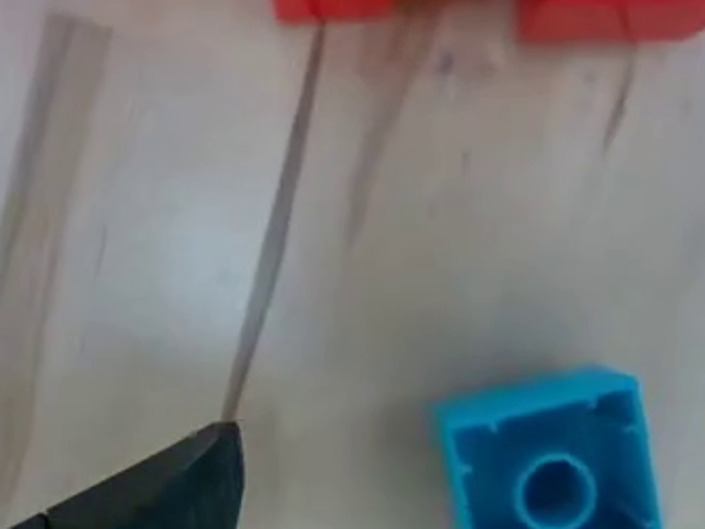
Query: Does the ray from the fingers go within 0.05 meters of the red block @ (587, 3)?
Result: No.
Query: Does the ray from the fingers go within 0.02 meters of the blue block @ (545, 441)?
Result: Yes.
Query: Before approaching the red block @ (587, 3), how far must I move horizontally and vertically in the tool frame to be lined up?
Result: Right 14 millimeters and up 68 millimeters.
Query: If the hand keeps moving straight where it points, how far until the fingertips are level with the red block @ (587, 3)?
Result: 21 millimeters.
